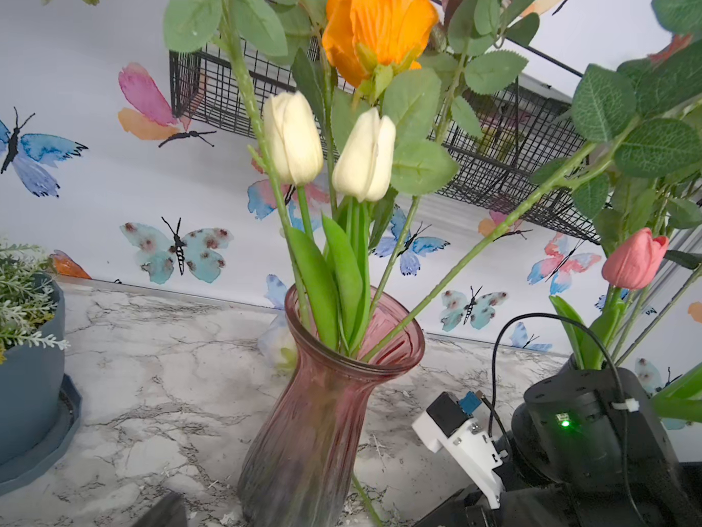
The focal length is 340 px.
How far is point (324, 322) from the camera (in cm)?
23.8
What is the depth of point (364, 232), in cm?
22.0
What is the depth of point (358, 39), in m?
0.216
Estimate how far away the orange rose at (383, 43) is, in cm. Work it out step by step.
Real span ≈ 7.0 cm
Edges: (322, 43), (426, 43)
Apparent span = 426 − 322 = 104 px
Depth = focal length × real span / apparent span = 340 × 7.0 / 104 = 22.9 cm
